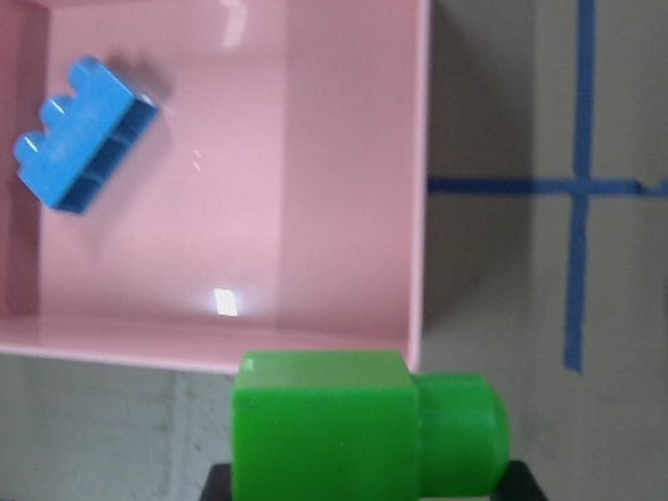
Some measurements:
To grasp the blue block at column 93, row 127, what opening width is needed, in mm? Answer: About 60 mm, judging by the image.
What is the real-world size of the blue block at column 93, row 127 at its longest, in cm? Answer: Probably 9.5 cm.
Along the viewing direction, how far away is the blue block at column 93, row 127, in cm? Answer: Roughly 41.6 cm.
